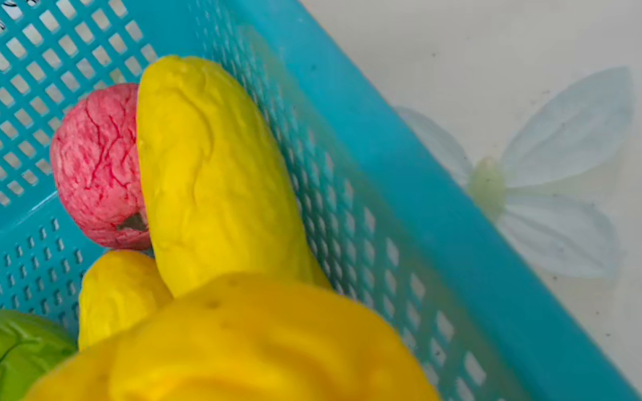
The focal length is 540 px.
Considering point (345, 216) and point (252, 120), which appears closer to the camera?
point (345, 216)

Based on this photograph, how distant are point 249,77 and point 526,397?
13.9 centimetres

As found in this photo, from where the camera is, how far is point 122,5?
10.72 inches

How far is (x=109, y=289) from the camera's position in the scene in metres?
0.20

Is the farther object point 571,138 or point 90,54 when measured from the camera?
point 90,54

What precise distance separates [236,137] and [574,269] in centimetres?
13.3

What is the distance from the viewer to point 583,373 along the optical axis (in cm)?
9.6

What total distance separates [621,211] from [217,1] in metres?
0.16

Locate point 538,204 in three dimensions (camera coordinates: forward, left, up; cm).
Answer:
(23.0, -8.2, -0.3)

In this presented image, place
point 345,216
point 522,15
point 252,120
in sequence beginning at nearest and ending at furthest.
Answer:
point 345,216 → point 252,120 → point 522,15

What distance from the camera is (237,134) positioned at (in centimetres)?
17.2

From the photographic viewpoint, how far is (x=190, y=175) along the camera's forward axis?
0.16m

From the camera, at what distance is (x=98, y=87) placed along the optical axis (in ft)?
0.95

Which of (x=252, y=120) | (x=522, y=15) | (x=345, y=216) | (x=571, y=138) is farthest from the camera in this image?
(x=522, y=15)

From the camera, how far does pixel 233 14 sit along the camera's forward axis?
0.598 ft

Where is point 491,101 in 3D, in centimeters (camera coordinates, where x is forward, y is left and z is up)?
(25.8, -7.1, 3.9)

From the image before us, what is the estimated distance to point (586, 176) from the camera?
231mm

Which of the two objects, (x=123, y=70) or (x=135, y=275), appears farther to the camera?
(x=123, y=70)

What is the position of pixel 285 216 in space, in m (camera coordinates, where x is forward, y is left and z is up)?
(0.167, 0.012, -0.005)

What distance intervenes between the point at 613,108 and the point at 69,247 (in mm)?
263

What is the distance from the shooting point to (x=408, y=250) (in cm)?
12.2

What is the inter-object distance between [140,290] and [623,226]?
7.03 inches
